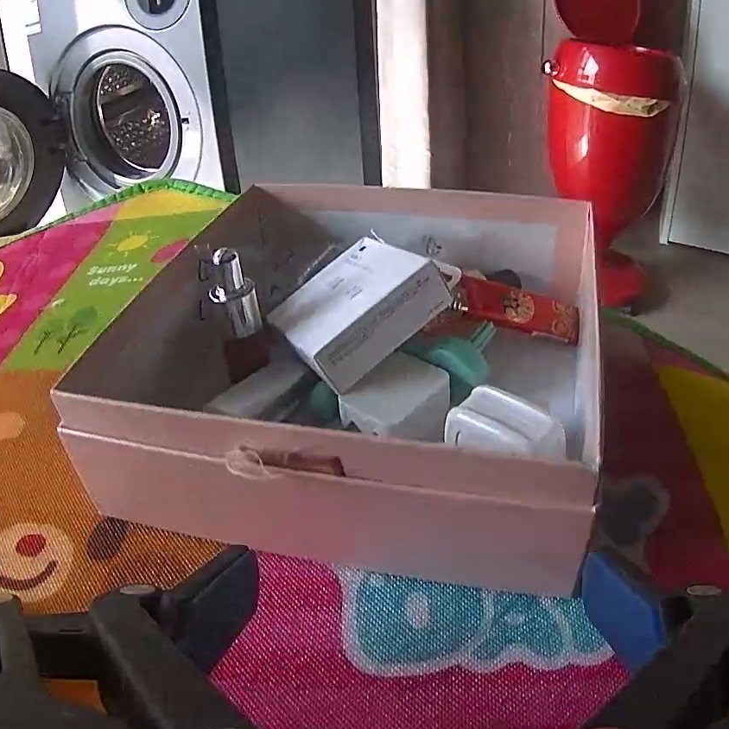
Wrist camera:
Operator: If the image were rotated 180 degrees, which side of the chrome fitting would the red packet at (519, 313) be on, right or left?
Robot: left
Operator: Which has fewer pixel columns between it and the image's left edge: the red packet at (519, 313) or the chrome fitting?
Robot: the chrome fitting
